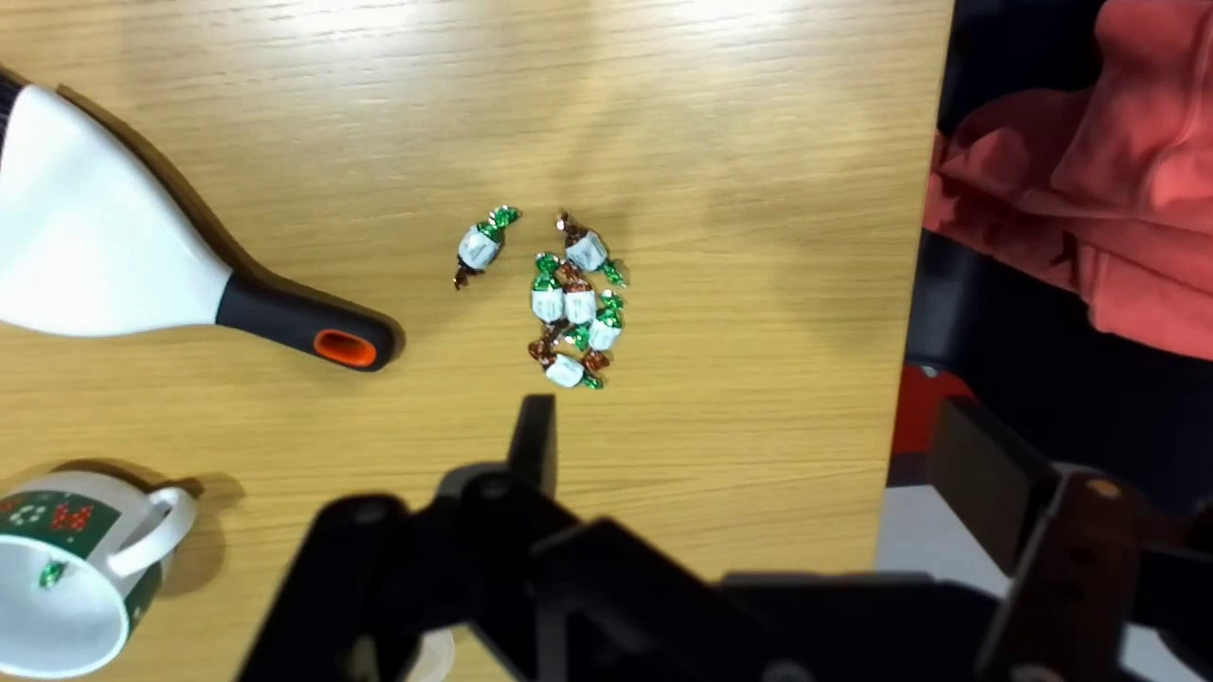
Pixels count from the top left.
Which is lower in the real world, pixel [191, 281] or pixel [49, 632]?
pixel [191, 281]
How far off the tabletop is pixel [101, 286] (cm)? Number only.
3.4
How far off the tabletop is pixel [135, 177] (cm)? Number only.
2.7
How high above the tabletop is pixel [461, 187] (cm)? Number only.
0.0
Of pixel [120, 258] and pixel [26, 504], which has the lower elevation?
pixel [120, 258]
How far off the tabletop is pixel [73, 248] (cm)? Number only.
3.2
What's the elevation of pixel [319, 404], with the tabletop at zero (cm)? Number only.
0.0
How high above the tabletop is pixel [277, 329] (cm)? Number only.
3.2
